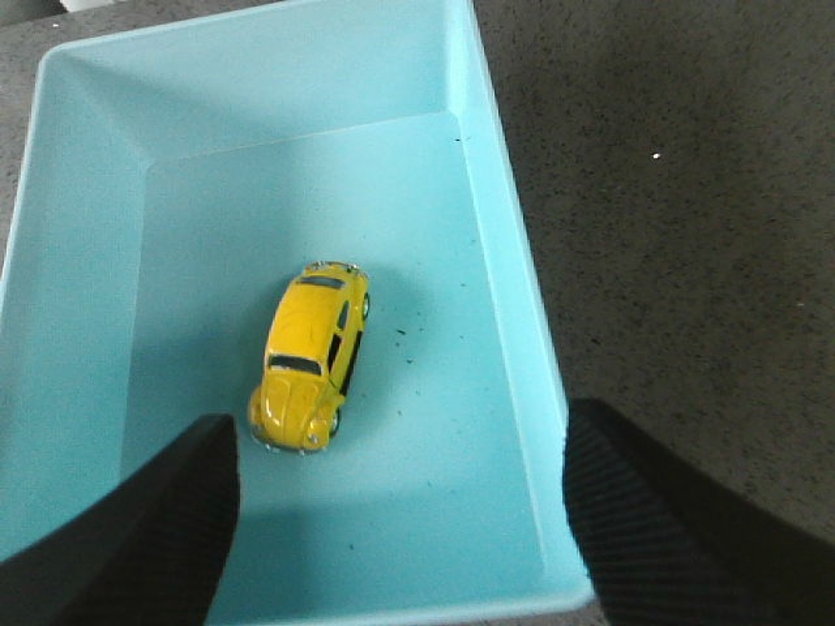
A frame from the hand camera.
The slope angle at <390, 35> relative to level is 87 deg.
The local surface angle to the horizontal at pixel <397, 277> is 1 deg.
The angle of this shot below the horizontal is 66 deg.
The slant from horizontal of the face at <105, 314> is 89 deg.
